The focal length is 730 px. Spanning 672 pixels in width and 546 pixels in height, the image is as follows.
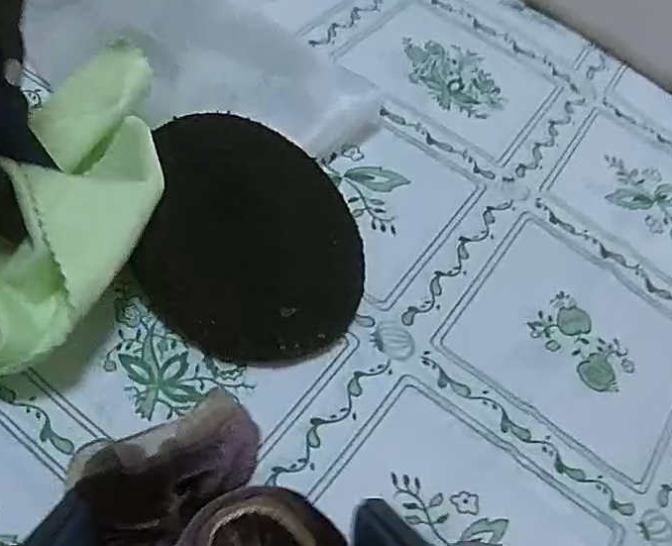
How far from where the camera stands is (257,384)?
0.209 m

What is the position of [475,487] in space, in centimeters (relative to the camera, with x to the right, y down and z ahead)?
(4.0, 5.9, 20.2)

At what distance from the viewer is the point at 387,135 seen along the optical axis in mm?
278

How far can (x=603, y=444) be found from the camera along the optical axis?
0.217 metres

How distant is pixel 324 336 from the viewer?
0.699ft

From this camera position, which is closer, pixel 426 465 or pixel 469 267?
pixel 426 465

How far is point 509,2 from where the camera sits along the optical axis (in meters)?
0.354

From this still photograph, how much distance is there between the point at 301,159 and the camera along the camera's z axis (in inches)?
9.16

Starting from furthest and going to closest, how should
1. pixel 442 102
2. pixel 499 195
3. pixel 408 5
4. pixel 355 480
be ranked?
pixel 408 5 → pixel 442 102 → pixel 499 195 → pixel 355 480

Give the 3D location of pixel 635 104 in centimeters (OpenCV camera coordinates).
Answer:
(14.2, -8.0, 32.3)

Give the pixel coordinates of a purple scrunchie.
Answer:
(216, 524)

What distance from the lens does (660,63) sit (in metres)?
0.333

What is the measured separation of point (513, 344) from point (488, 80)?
0.431ft

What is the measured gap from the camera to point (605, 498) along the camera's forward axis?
206 millimetres

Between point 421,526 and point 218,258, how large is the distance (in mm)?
96

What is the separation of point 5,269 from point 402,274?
12.3 centimetres

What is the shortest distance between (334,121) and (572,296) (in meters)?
0.107

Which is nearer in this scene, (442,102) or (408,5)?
(442,102)
